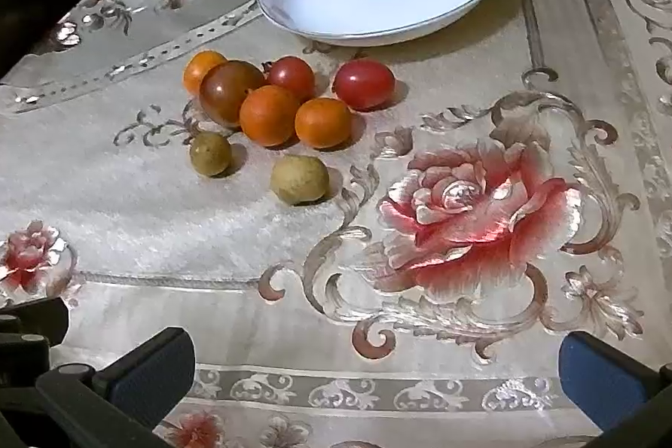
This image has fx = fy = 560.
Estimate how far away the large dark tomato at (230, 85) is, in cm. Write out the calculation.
True size ≈ 4.0 cm
Endpoints: (211, 118), (245, 61)
Size in the image = √((245 - 211)² + (118 - 61)²) = 66 px
Distance from the camera = focal length × true size / size in the image = 560 × 4.0 / 66 = 33.9 cm
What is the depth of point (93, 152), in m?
0.343
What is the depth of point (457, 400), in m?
0.215
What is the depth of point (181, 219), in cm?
29.6
